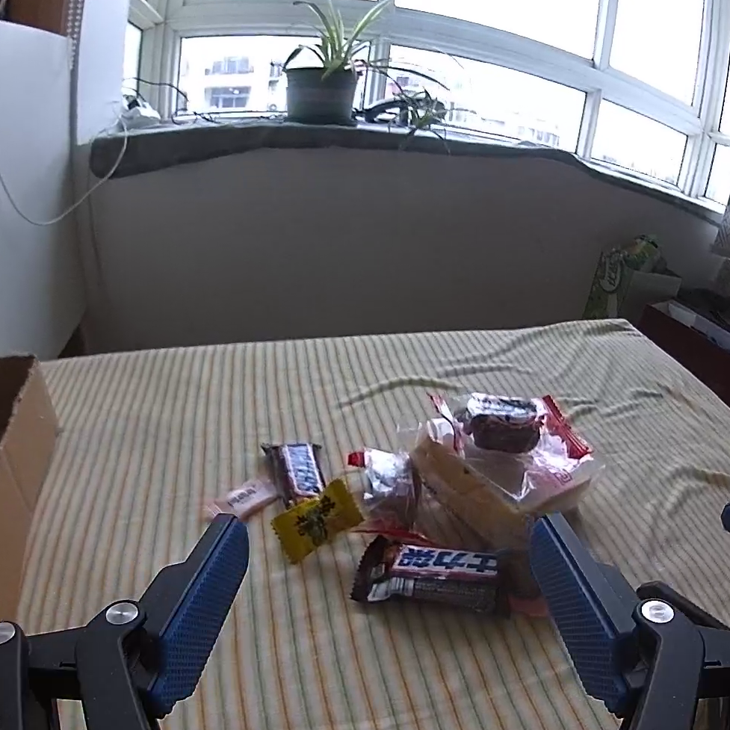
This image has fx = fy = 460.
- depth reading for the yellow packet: 24cm
